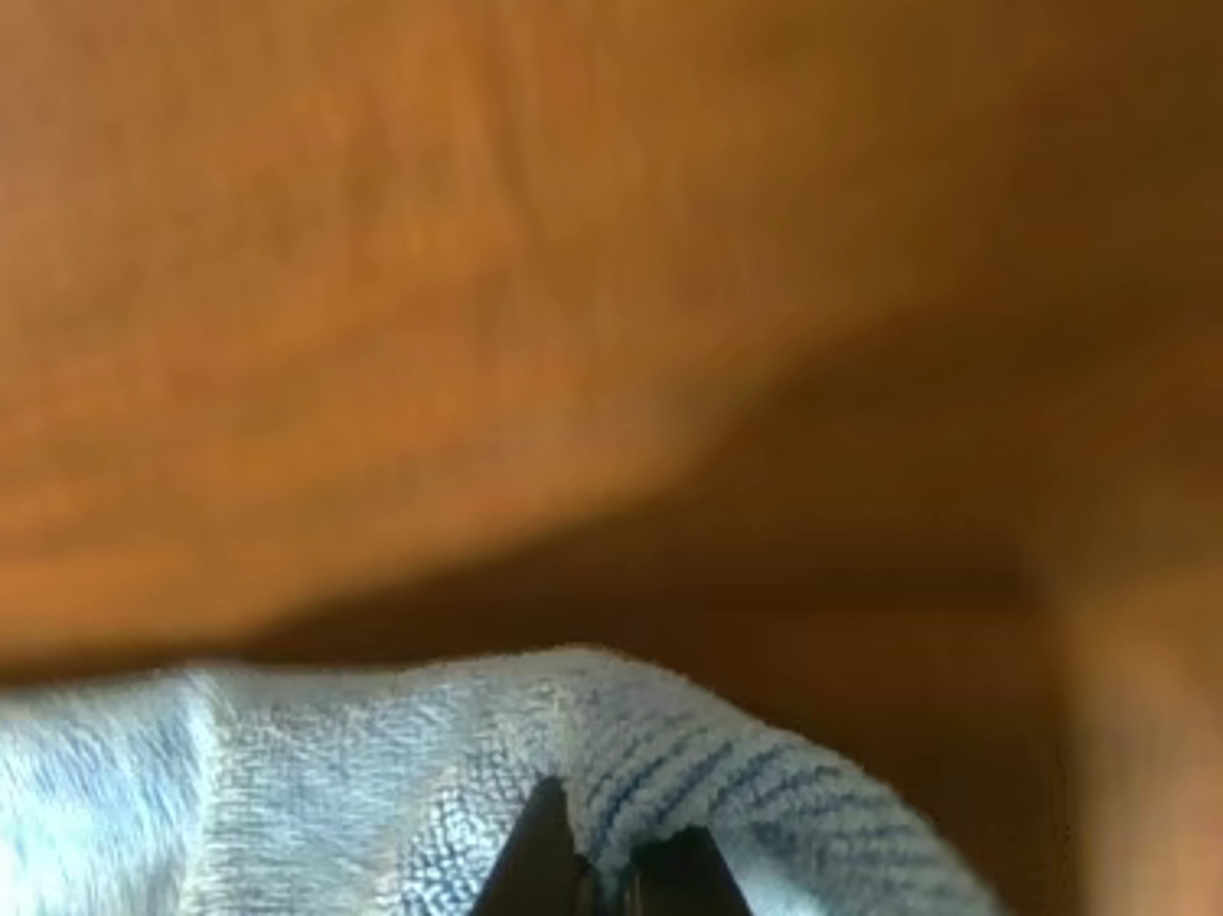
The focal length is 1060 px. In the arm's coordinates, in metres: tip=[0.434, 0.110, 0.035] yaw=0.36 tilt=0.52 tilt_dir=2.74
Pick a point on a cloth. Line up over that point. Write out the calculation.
Cloth: at (151, 865)
Spot straight below the gripper: (730, 714)
Error right in the image ≈ -0.093 m
Error up in the image ≈ -0.035 m
Image right, in the arm's axes = (cos(yaw), sin(yaw)) = (cos(0.36), sin(0.36)) = (0.936, 0.352)
Image up, in the arm's axes = (-sin(yaw), cos(yaw)) = (-0.352, 0.936)
Move = error right × image right + error up × image up = -0.093 × (0.936, 0.352) + (-0.035) × (-0.352, 0.936) = (-0.075, -0.065) m
New position = tip + move = (0.434, 0.110) + (-0.075, -0.065) = (0.359, 0.045) m
Length of the move = √((-0.075)² + (-0.065)²) = 0.099 m
Already lined up (within 0.02 m)? 0.099 ≥ 0.02, so no
